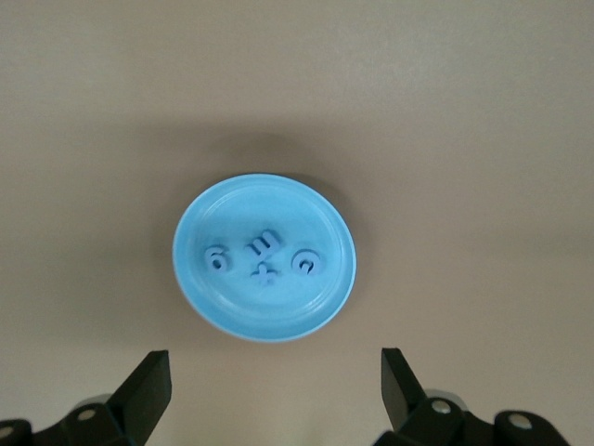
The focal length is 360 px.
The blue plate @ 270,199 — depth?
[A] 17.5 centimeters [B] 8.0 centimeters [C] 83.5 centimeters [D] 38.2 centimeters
[D] 38.2 centimeters
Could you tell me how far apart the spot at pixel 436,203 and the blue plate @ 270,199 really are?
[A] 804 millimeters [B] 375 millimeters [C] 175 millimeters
[C] 175 millimeters
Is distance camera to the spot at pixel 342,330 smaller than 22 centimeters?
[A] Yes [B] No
[B] No
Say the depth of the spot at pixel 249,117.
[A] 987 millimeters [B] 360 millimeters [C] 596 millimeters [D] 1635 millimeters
[B] 360 millimeters
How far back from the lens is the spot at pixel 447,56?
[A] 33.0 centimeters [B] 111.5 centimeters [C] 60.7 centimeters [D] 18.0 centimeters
[A] 33.0 centimeters
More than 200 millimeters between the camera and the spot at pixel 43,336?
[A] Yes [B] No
[A] Yes
